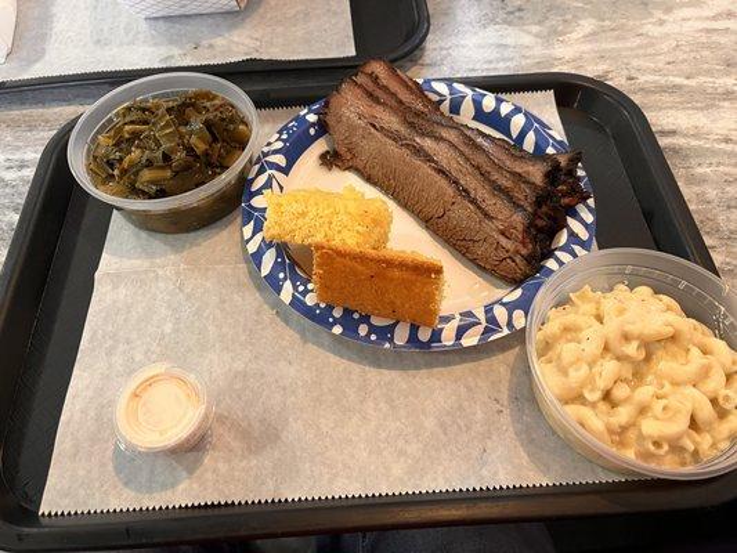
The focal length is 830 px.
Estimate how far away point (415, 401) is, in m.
0.466
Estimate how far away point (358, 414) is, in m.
0.463
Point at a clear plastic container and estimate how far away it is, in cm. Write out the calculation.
Location: (181, 203)
Edge pixels: (79, 119), (242, 188)
Size in the image = sqrt((242 - 79)**2 + (188 - 119)**2) = 177 px
True size ~ 11.1 cm
Depth = focal length * true size / size in the image = 830 * 11.1 / 177 = 52.1 cm
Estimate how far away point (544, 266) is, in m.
0.486
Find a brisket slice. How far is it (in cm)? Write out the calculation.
Location: (452, 172)
Edge pixels: (331, 97), (552, 235)
Size in the image = sqrt((552 - 331)**2 + (235 - 97)**2) = 261 px
True size ~ 16.3 cm
Depth = focal length * true size / size in the image = 830 * 16.3 / 261 = 51.8 cm
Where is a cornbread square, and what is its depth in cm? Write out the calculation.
Location: (379, 282)
Edge pixels: (313, 267), (441, 296)
Size in the image = sqrt((441 - 313)**2 + (296 - 267)**2) = 131 px
True size ~ 7.3 cm
Depth = focal length * true size / size in the image = 830 * 7.3 / 131 = 46.3 cm
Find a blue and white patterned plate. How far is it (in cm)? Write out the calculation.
Location: (463, 279)
Edge pixels: (245, 216), (591, 246)
Size in the image = sqrt((591 - 245)**2 + (246 - 216)**2) = 347 px
True size ~ 20.8 cm
Depth = focal length * true size / size in the image = 830 * 20.8 / 347 = 49.8 cm
